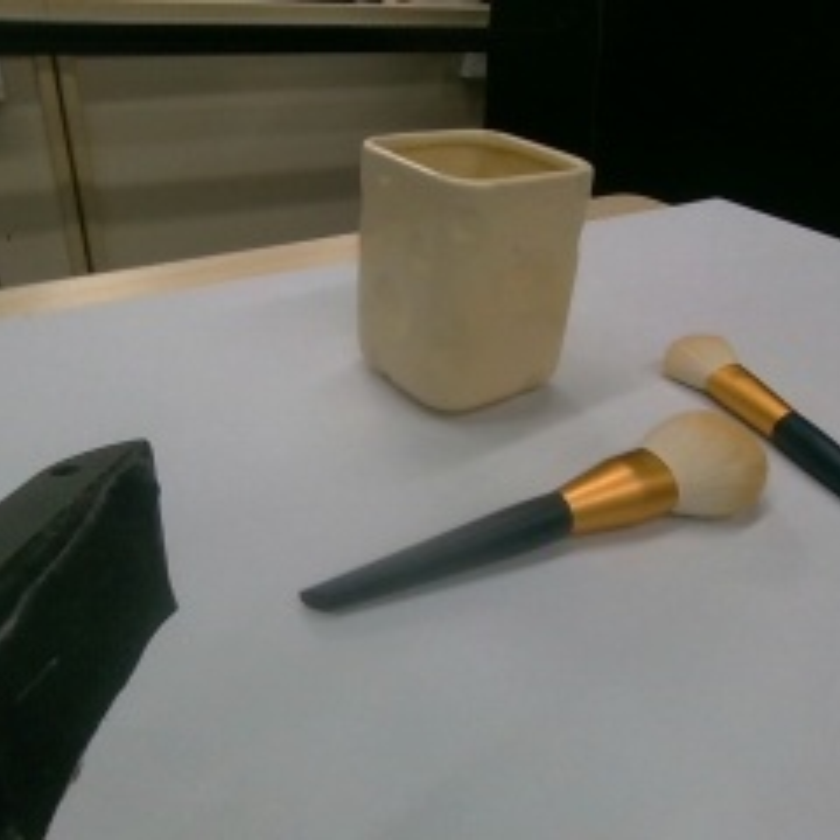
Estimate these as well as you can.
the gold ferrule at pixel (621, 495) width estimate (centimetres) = 2
